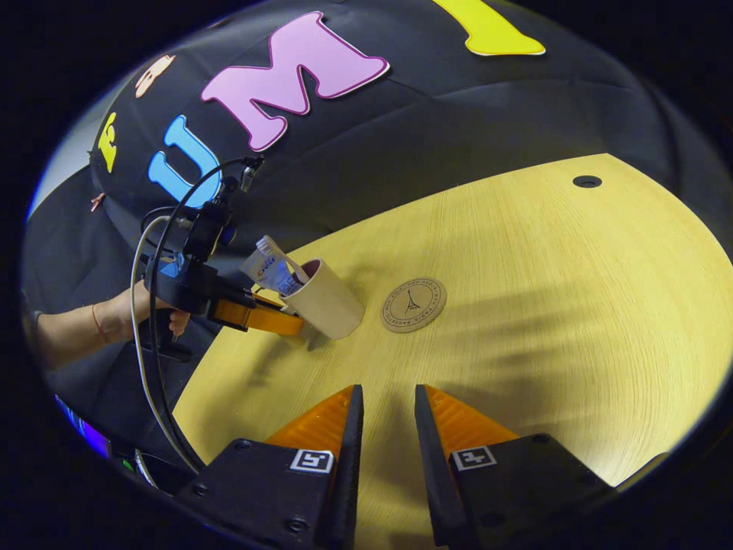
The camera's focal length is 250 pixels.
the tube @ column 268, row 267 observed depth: 281 millimeters
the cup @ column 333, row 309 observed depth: 303 millimeters
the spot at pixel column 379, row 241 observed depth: 486 millimeters
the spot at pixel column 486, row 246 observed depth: 298 millimeters
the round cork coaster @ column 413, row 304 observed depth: 296 millimeters
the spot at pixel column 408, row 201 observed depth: 541 millimeters
